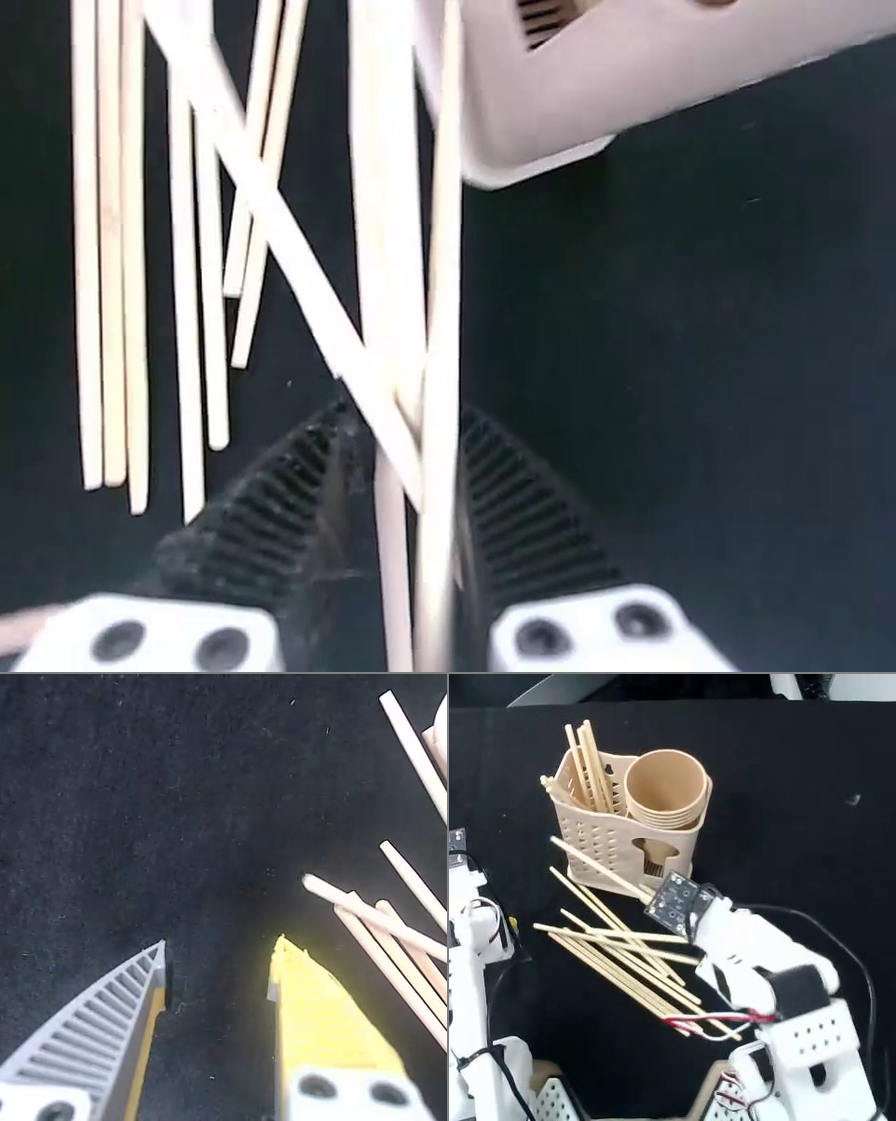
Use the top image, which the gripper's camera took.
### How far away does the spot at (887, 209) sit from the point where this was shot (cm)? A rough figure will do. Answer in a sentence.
The photo places the spot at (887, 209) at a depth of 28 centimeters.

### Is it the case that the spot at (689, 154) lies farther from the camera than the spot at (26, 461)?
Yes.

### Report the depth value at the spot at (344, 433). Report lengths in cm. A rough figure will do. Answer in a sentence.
The spot at (344, 433) sits 12 centimeters from the camera.

